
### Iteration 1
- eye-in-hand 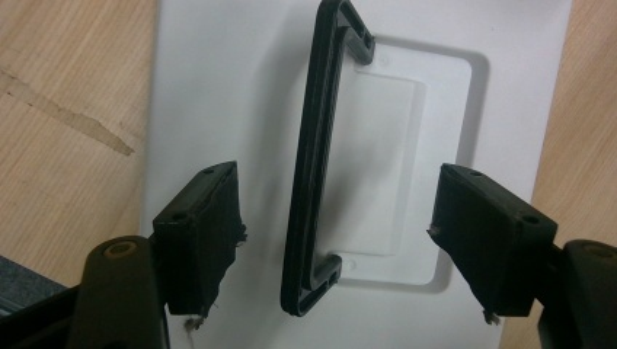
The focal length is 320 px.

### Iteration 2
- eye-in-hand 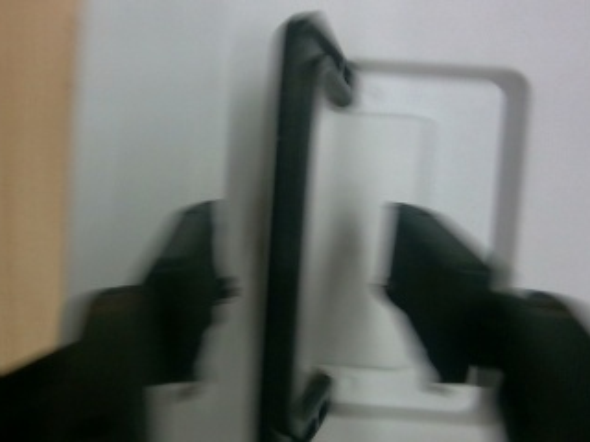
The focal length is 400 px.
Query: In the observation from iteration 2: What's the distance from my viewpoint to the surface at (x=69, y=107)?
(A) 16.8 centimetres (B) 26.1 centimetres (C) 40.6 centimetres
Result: (B) 26.1 centimetres
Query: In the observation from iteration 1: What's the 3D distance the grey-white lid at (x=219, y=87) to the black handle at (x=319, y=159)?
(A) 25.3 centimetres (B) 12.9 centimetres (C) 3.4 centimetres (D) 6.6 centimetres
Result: (D) 6.6 centimetres
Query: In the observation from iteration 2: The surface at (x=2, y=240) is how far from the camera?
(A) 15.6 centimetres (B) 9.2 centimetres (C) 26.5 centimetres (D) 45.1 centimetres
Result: (C) 26.5 centimetres
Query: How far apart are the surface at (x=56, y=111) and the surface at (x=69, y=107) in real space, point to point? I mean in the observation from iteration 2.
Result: 0.9 centimetres
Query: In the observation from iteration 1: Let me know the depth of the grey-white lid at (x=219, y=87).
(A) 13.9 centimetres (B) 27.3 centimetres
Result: (A) 13.9 centimetres
